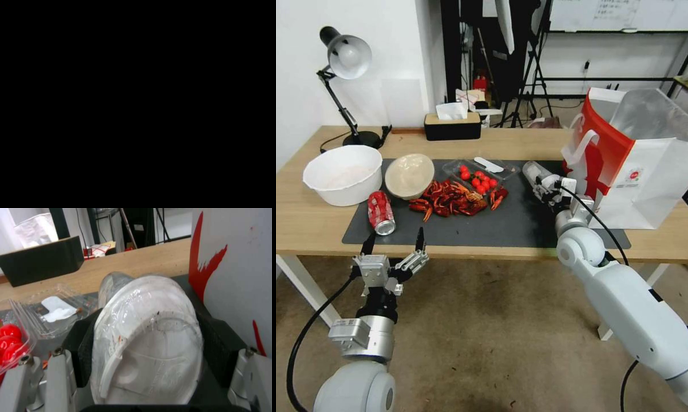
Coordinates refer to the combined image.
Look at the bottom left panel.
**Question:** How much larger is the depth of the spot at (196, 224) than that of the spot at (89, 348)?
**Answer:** Something like 10.5 cm.

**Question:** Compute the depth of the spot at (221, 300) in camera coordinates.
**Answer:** Roughly 15.7 cm from the viewpoint.

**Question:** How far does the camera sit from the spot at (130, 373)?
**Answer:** Approximately 9.0 cm.

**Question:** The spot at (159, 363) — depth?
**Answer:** 8.9 cm or so.

